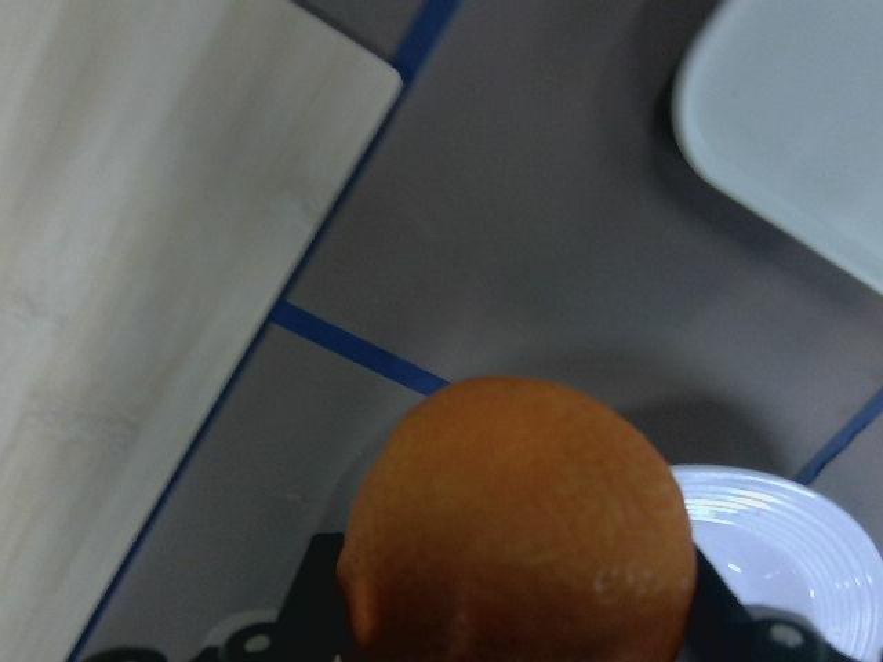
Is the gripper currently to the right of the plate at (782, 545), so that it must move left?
No
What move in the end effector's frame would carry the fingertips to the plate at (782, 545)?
12.7 centimetres to the right, then 4.2 centimetres down, then 10.1 centimetres forward
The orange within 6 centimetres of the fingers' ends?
Yes
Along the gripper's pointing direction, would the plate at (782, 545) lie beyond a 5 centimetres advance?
Yes
